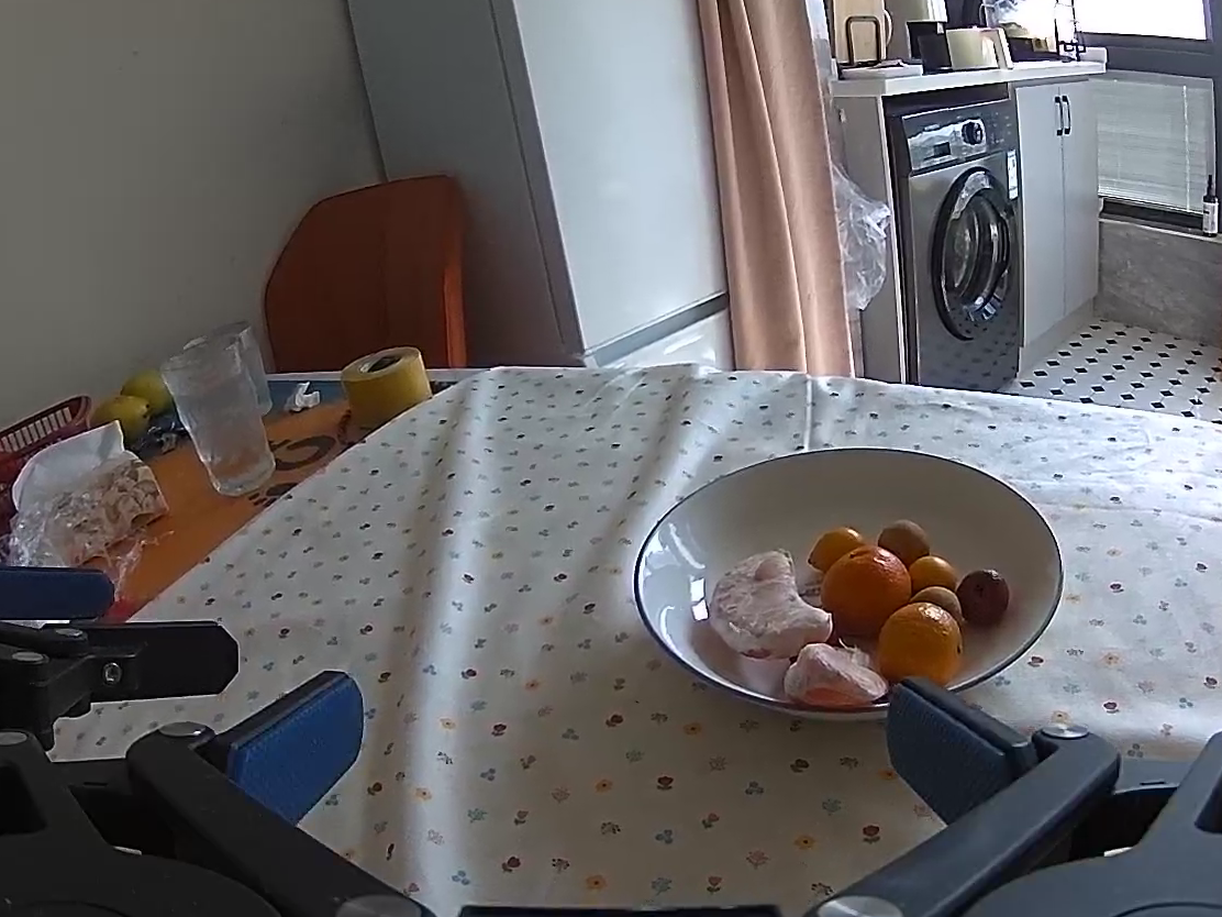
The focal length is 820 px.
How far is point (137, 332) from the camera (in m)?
1.254
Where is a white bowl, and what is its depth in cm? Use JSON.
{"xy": [782, 504], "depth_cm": 45.5}
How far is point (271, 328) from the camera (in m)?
1.415
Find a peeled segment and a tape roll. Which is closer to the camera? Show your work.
Peeled segment: pixel (758, 612), depth: about 35.8 cm
Tape roll: pixel (386, 385), depth: about 71.8 cm
Compare the depths: 35.8 < 71.8
Closer: peeled segment
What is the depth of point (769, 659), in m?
0.341
